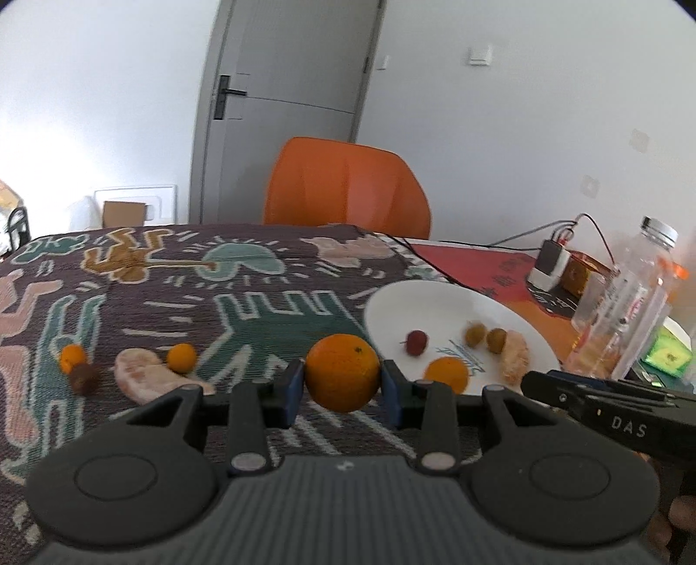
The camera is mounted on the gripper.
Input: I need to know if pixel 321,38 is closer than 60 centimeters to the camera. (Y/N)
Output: N
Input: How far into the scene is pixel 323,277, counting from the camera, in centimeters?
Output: About 41.3 centimeters.
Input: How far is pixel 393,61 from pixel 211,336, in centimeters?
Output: I get 165.2 centimeters.
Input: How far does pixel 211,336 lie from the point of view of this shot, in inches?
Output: 10.7 inches or so.
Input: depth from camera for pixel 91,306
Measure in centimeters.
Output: That's 25.6 centimeters.
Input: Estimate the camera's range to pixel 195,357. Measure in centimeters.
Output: Roughly 23.3 centimeters.
